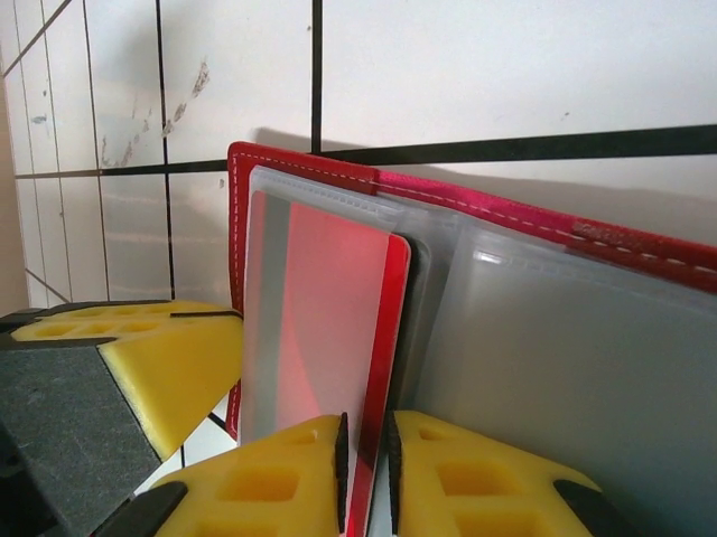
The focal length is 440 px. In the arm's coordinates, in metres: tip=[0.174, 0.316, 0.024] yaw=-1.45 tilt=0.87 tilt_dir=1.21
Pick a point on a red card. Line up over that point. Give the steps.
Red card: pixel (326, 324)
Where the gripper would land: (372, 434)
Offset right in the picture ~ -0.014 m
Offset up in the picture ~ 0.022 m
Picture right, in the arm's axes = (cos(yaw), sin(yaw)) = (cos(-1.45), sin(-1.45)) = (0.121, -0.993)
Picture up, in the arm's axes = (-sin(yaw), cos(yaw)) = (0.993, 0.121)
Move = offset right * picture right + offset up * picture up = -0.014 * (0.121, -0.993) + 0.022 * (0.993, 0.121) = (0.020, 0.017) m
Target = tip + move = (0.174, 0.316) + (0.020, 0.017) = (0.194, 0.333) m
Distance to move = sqrt(0.020**2 + 0.017**2) = 0.026 m
Lined up before moving (within 0.02 m)? 0.026 >= 0.02, so no
